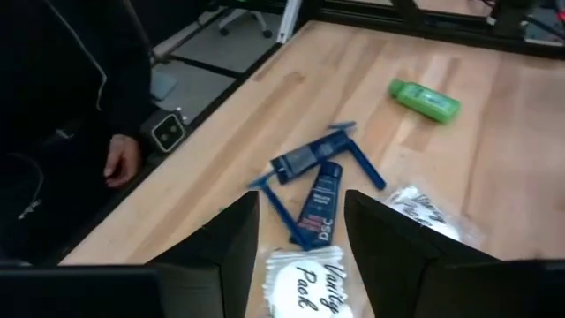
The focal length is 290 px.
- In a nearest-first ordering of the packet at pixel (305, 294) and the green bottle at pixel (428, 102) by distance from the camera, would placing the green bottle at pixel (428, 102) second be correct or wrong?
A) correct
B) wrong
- A
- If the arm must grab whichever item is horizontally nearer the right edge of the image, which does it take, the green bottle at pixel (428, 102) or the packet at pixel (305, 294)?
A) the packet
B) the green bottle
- B
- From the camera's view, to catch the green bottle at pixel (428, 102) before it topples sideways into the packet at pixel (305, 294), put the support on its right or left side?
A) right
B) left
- B
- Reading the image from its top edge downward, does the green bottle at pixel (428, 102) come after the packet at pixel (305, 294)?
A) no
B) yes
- A
